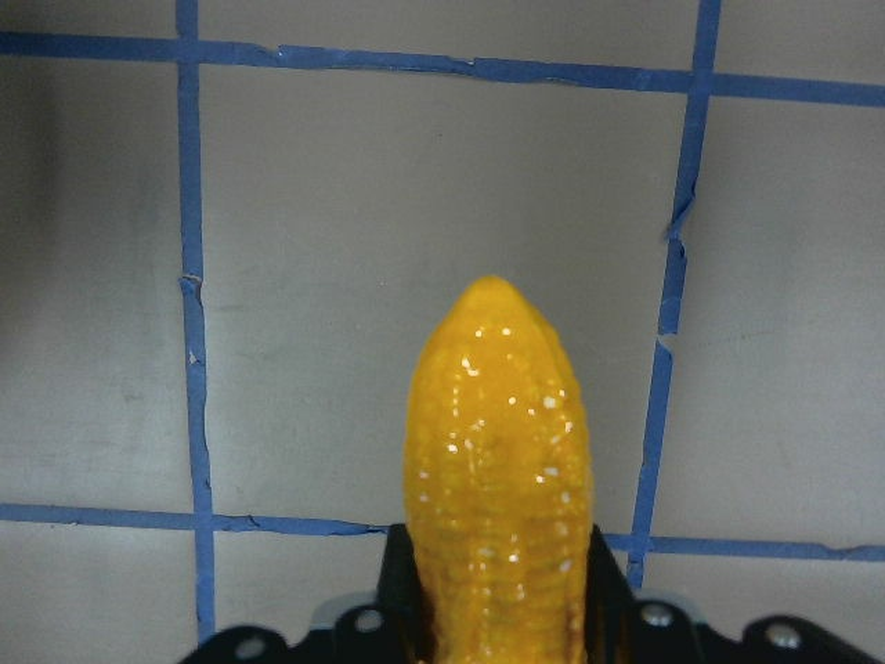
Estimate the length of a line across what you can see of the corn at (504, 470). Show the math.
Actual size ≈ 3.7 cm
Endpoints: (404, 470), (589, 470)
Apparent size = 589 − 404 = 185 px
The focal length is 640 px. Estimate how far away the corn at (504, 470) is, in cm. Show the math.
Distance = focal length × actual size / apparent size = 640 × 3.7 / 185 = 12.8 cm
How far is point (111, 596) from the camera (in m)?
0.35
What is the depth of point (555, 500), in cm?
12.0
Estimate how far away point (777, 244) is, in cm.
31.1
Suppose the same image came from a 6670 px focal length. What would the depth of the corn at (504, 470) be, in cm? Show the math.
Distance = focal length × actual size / apparent size = 6670 × 3.7 / 185 = 133.4 cm
